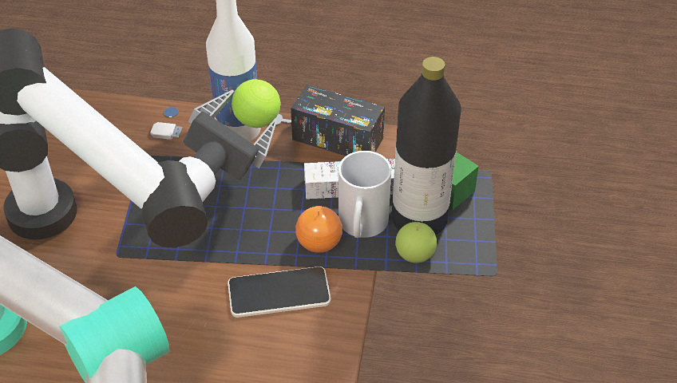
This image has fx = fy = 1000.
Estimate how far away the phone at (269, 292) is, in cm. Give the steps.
Physical span ≈ 14.5 cm
Endpoints: (229, 298), (327, 285)
Span in pixels = √((327 − 229)² + (298 − 285)²) = 99 px
Depth = focal length × physical span ÷ span in pixels = 1000 × 14.5 ÷ 99 = 146.5 cm
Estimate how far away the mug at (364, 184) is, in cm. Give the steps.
Physical span ≈ 13.3 cm
Endpoints: (364, 151), (364, 237)
Span in pixels = 237 − 151 = 86 px
Depth = focal length × physical span ÷ span in pixels = 1000 × 13.3 ÷ 86 = 154.7 cm
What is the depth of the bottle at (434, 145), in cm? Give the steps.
Physical span ≈ 8.5 cm
Endpoints: (396, 141), (456, 148)
Span in pixels = √((456 − 396)² + (148 − 141)²) = 60 px
Depth = focal length × physical span ÷ span in pixels = 1000 × 8.5 ÷ 60 = 141.7 cm
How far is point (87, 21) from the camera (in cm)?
317.4
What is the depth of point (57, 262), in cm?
150.9
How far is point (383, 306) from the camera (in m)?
2.418
